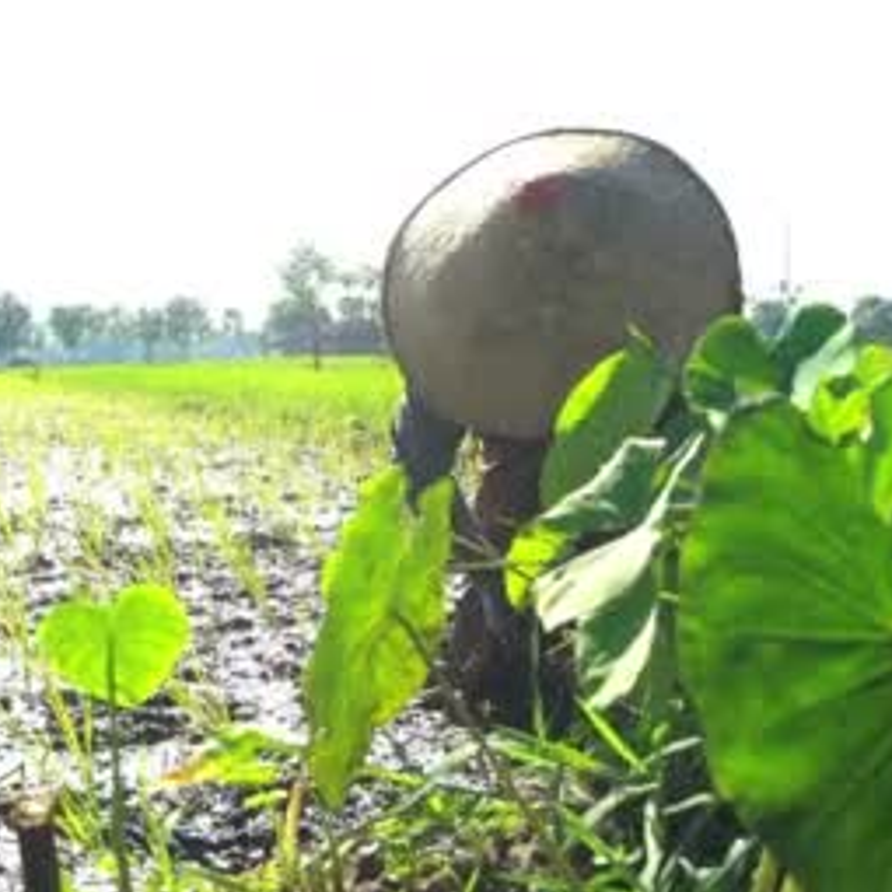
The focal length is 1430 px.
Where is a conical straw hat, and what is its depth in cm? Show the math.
Pixel: (550, 274)
Edge pixels: (393, 351), (711, 194)
Apparent size = √((711 - 393)² + (351 - 194)²) = 355 px
Real size ≈ 44.0 cm
Depth = focal length · real size / apparent size = 1430 · 44.0 / 355 = 177.2 cm
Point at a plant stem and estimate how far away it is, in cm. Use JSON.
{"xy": [120, 841], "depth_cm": 93.0}
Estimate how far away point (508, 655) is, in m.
1.762
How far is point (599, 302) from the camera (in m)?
1.742
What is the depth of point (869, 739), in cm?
54.3
